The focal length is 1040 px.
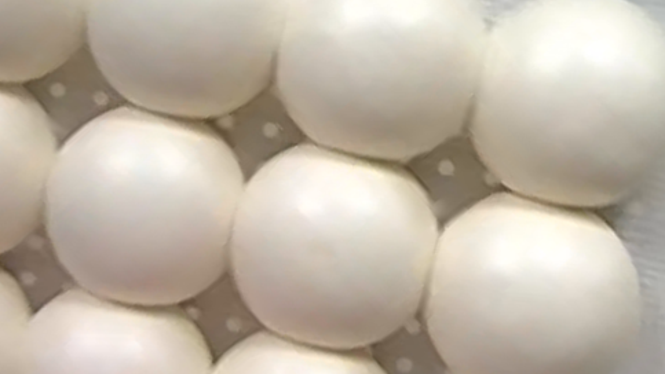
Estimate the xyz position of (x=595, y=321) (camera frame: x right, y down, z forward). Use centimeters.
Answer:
(12.1, 6.2, 49.4)

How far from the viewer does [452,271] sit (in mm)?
514

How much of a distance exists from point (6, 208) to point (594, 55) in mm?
303

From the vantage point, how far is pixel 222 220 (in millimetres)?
536

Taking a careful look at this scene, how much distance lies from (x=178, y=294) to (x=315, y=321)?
79mm

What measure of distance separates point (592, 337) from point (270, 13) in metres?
0.214

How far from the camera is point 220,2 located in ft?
1.590

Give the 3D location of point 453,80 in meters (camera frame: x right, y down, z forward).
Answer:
(0.058, -0.051, 0.499)

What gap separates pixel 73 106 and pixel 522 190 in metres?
0.244

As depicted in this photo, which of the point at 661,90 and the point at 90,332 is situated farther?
the point at 90,332

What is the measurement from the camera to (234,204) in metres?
0.535

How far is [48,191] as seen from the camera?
0.525m

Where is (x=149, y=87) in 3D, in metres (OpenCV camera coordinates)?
(-0.089, -0.048, 0.500)

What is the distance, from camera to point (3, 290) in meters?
0.551

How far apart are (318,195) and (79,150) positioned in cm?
12.6

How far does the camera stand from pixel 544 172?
51.3 cm

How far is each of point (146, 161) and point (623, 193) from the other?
0.771 feet

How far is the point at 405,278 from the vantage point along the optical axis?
20.23 inches

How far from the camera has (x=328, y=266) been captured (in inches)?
19.64
